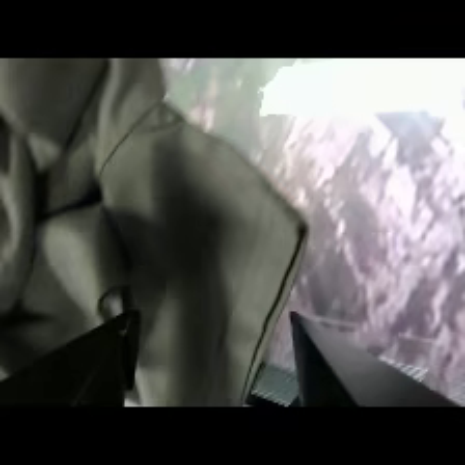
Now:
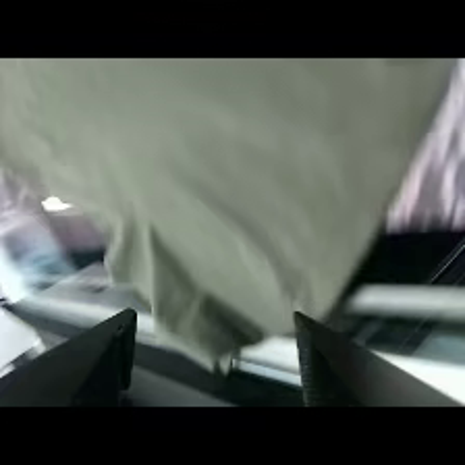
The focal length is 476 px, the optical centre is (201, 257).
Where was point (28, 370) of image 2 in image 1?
on the gripper
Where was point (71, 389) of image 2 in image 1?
on the gripper
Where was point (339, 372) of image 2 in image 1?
on the gripper
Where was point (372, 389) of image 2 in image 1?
on the gripper
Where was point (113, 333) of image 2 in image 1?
on the gripper
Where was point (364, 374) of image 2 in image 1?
on the gripper
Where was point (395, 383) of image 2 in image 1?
on the gripper
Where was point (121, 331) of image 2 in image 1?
on the gripper
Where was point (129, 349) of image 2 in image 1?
on the gripper
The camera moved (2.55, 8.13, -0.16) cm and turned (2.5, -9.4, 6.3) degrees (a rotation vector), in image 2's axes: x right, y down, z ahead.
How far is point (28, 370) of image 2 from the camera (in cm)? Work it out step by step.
Same point in image 1: it moves with the camera, so can't triangulate
Estimated depth ~ 11.4 cm
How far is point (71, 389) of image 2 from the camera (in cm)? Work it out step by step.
Same point in image 1: it moves with the camera, so can't triangulate
Estimated depth ~ 11.2 cm
